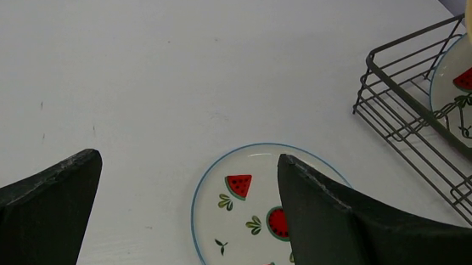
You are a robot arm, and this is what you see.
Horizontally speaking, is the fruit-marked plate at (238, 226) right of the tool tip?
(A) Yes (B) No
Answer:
A
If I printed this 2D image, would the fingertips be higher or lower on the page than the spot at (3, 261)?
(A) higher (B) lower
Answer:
A
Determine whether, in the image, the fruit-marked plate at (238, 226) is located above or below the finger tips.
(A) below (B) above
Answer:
A
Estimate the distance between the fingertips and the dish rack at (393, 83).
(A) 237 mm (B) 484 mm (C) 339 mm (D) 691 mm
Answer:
C
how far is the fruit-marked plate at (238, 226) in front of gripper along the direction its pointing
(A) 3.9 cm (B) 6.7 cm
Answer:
B
